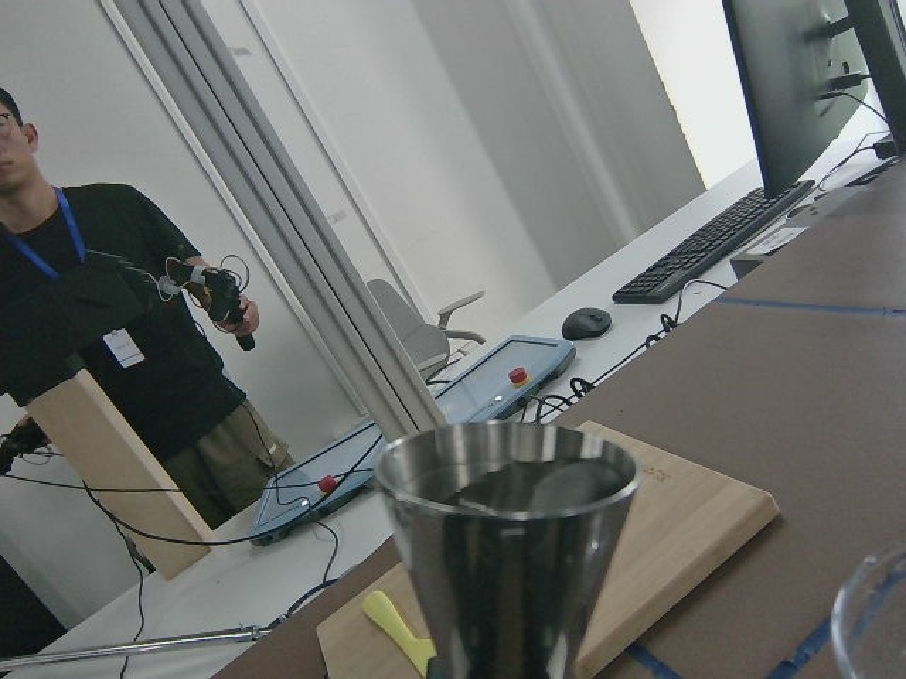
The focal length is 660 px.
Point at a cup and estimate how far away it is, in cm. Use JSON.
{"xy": [540, 541], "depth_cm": 17.0}
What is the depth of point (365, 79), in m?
2.553
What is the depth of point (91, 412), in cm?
112.7
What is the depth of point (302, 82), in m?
2.476
